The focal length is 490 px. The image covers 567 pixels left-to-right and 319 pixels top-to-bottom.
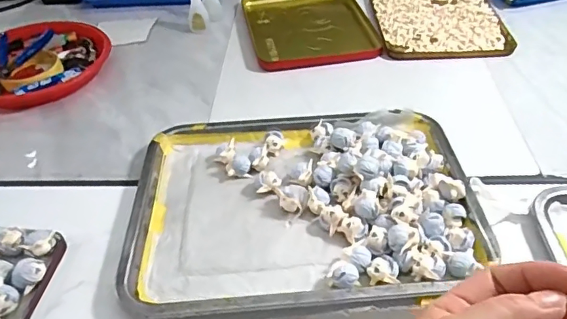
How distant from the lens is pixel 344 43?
80.9 centimetres

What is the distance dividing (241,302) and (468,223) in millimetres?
235

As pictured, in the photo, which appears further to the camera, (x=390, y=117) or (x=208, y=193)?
(x=390, y=117)

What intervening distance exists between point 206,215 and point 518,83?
1.563ft

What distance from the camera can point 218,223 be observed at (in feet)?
1.664

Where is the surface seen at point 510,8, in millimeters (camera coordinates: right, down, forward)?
(401, -266, 852)

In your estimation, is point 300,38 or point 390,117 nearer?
point 390,117

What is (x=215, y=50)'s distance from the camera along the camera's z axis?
31.85 inches

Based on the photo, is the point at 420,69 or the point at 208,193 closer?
the point at 208,193

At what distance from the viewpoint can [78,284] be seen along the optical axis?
1.522 ft

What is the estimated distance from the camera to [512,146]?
1.953 ft

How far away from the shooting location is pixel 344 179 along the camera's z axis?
1.717 feet

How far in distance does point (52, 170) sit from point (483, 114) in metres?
0.550

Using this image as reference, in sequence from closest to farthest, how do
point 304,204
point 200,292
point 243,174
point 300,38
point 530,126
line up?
point 200,292, point 304,204, point 243,174, point 530,126, point 300,38

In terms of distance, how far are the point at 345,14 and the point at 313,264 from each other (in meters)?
0.557

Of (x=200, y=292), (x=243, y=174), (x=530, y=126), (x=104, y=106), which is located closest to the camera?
(x=200, y=292)

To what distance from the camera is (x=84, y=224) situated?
0.530m

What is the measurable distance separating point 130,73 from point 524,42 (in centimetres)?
62.3

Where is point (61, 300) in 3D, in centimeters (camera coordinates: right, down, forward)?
(-20.1, 12.8, 45.4)

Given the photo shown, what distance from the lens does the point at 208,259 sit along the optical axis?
18.42 inches

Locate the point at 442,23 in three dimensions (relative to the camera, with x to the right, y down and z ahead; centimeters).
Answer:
(26.9, -22.8, 81.6)

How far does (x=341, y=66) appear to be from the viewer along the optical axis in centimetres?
75.2

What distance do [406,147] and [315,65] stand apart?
0.906ft
